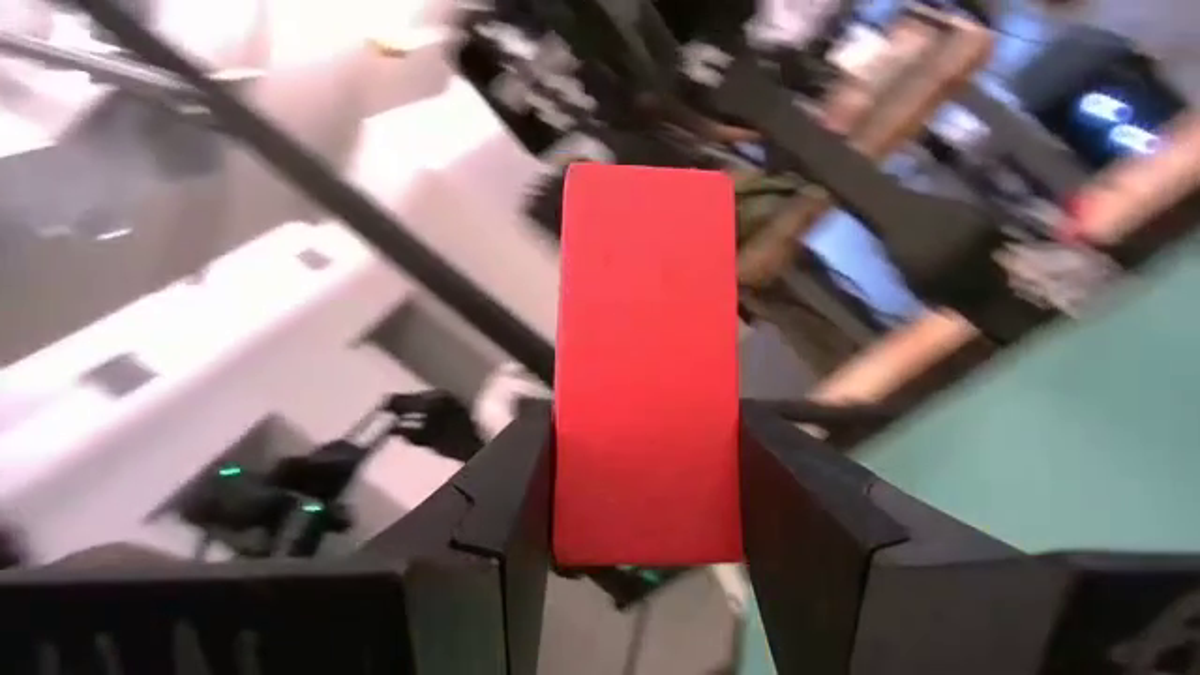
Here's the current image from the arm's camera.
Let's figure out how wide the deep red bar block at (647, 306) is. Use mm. That'd be about 31 mm.
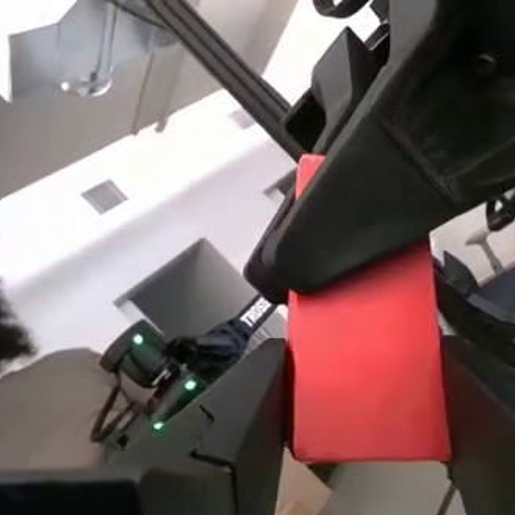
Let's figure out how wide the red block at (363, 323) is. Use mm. That'd be about 28 mm.
